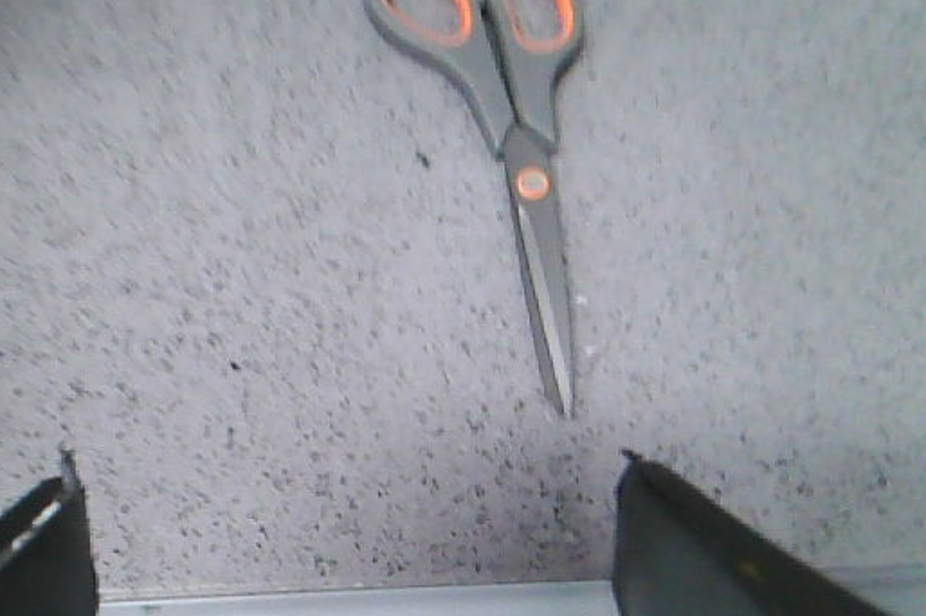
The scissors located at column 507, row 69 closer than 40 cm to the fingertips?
yes
